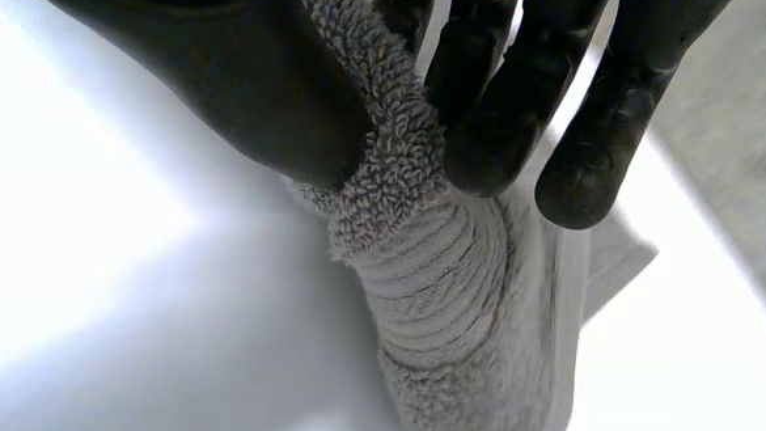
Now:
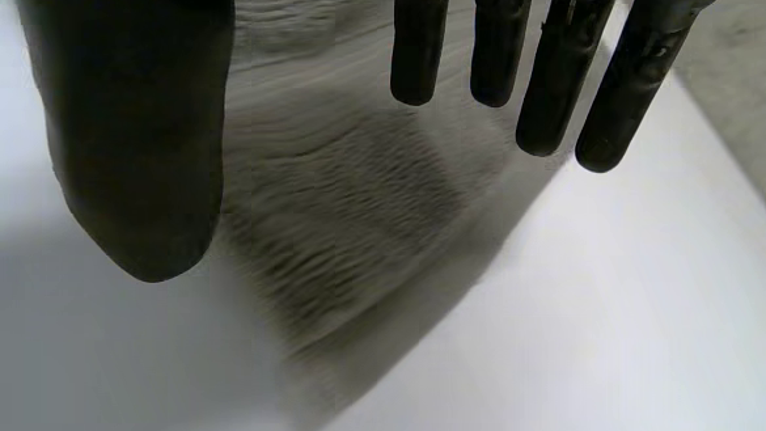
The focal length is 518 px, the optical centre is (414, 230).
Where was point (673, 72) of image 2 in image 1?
[697, 199]
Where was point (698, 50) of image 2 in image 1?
[724, 179]
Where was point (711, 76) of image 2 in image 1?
[739, 207]
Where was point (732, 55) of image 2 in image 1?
[761, 188]
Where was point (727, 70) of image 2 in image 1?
[756, 202]
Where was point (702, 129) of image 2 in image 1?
[728, 267]
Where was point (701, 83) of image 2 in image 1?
[727, 213]
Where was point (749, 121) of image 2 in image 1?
out of view
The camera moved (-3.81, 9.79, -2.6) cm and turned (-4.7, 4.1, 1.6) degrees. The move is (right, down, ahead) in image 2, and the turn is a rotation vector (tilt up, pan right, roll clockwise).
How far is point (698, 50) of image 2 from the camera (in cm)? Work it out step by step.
Match in image 1: (724, 179)
Lens distortion: small
Corrected for the turn = (724, 179) rotated by (4.7, -4.1, -1.6) degrees = (677, 131)
Shift in y = 131 − 50 = 81 px
Pixels from centre = 131 − 230 = -99 px
Depth = (focal length × move down − pixels from centre × move ahead) / shift = (518 × 9.79 − (-99) × (-2.6)) / 81 = (5071.22 − 257.4) / 81 = 4813.82 / 81 = 59.4 cm
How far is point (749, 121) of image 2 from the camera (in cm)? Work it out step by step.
Match in image 1: out of view, so can't triangulate
Depth ≈ 56.7 cm
